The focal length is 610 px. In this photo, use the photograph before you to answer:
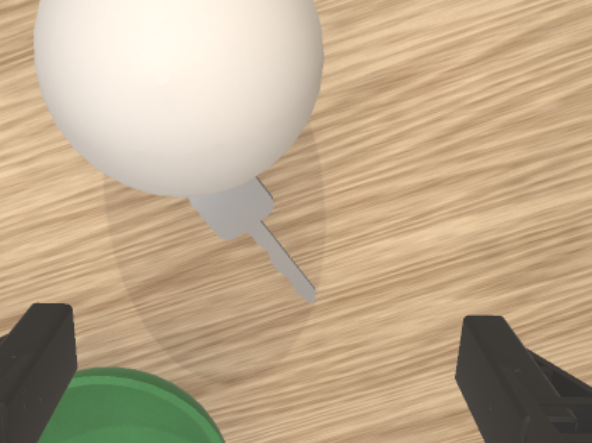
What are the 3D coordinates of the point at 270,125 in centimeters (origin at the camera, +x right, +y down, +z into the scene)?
(-0.5, -2.0, 12.7)

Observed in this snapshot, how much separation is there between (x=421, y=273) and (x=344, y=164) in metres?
0.046

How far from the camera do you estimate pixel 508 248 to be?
202mm

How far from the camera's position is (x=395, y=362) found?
21.6cm

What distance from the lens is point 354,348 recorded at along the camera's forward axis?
8.39 inches

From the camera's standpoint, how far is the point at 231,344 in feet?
0.690

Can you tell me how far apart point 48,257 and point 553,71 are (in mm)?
167

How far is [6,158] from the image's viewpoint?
18.4cm

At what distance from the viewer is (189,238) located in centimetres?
19.6

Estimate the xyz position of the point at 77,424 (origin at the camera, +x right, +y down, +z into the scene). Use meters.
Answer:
(-0.077, 0.072, 0.214)

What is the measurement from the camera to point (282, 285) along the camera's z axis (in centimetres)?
20.3

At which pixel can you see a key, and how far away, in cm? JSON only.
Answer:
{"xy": [248, 218], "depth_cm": 19.1}

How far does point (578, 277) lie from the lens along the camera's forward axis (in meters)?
0.207

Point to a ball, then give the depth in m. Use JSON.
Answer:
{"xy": [178, 49], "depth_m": 0.112}
